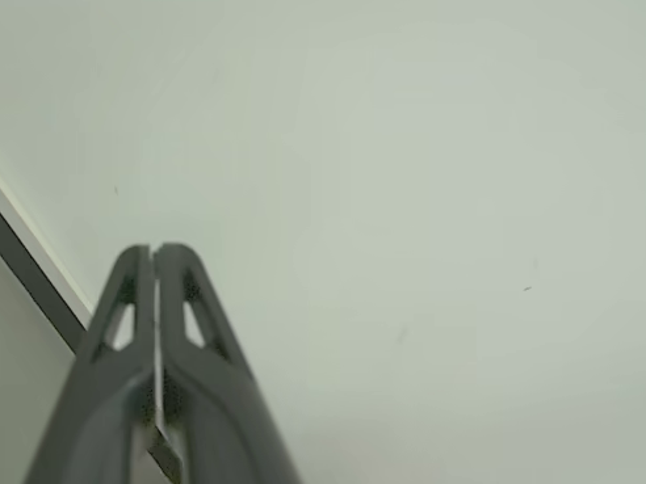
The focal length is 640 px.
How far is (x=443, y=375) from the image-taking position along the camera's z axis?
938 millimetres

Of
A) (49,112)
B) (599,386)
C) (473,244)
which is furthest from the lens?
(599,386)

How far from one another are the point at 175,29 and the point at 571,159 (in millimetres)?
446

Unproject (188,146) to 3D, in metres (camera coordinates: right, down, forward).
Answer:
(-0.150, -0.110, 0.719)

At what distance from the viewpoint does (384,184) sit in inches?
30.33

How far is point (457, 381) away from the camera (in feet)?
3.101

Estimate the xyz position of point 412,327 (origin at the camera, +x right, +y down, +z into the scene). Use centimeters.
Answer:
(11.0, 10.9, 88.9)

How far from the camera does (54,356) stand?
0.823 m

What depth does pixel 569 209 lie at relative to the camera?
80.7 cm

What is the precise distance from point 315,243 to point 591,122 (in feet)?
1.028

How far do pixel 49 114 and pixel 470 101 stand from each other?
1.500 feet

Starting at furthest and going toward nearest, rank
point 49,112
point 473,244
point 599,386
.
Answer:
point 599,386, point 473,244, point 49,112

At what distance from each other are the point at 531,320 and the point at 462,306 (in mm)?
87

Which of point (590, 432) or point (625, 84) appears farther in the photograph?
point (590, 432)

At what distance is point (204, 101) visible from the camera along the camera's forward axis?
27.21 inches

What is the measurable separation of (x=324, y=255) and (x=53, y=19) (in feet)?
1.390

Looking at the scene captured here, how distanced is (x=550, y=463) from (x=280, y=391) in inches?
15.92

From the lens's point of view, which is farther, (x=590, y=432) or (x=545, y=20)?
(x=590, y=432)

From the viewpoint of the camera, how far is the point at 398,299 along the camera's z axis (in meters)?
0.861

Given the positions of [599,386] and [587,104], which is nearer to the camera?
[587,104]

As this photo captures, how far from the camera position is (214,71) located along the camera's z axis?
67.4 cm

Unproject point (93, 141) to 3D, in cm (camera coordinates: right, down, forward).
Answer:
(-26.0, -11.8, 70.3)

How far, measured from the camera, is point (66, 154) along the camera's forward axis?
708 millimetres
